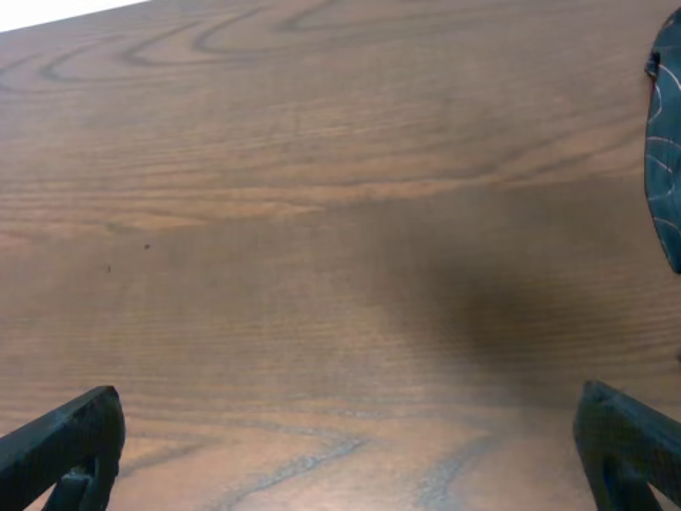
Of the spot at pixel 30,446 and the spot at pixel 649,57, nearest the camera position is the spot at pixel 30,446.
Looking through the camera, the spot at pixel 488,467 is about 27.6 centimetres away.
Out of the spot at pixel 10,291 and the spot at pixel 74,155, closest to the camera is the spot at pixel 10,291.
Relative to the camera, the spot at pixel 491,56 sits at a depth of 41.5 centimetres.
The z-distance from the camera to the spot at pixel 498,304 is 31.8 centimetres.
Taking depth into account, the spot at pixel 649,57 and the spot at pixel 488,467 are 35.3 centimetres apart.
